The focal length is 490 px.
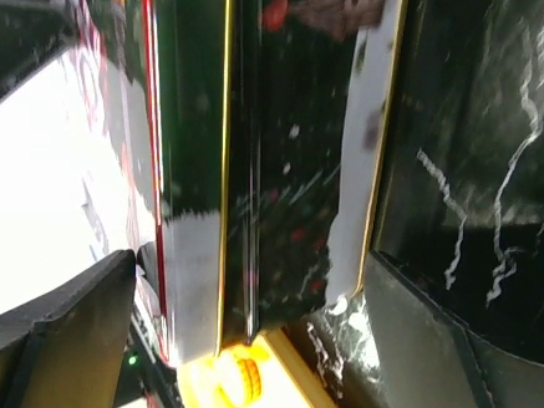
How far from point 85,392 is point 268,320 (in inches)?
2.26

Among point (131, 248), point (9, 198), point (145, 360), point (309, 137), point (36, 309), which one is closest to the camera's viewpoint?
point (36, 309)

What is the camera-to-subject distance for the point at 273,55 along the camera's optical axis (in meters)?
0.105

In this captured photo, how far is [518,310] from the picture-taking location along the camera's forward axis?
11.7cm

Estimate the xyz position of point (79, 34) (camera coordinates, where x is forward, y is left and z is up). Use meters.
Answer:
(0.154, 0.062, 0.055)

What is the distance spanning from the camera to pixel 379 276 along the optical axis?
0.134 meters

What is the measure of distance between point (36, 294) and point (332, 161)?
85.4 cm

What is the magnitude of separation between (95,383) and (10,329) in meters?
0.032

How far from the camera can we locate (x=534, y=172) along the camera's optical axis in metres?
0.105

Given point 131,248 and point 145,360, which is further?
point 145,360

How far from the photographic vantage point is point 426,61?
121 millimetres

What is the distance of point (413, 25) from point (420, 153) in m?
0.033

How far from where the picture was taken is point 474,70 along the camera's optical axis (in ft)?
0.361

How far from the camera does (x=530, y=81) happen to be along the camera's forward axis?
0.100 metres

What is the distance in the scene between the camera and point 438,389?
92 millimetres

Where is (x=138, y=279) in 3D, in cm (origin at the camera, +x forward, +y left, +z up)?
(15.2, 4.2, -2.4)

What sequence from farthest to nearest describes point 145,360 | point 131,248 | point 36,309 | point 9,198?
1. point 9,198
2. point 145,360
3. point 131,248
4. point 36,309

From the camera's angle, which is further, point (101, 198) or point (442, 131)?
point (101, 198)

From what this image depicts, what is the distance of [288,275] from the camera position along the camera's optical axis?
5.53 inches

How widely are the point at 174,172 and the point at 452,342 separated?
6.4 centimetres

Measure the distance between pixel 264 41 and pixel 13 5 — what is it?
0.311ft

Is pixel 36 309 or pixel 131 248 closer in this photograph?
pixel 36 309

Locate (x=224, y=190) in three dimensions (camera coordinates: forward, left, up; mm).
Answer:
(115, 11, 3)
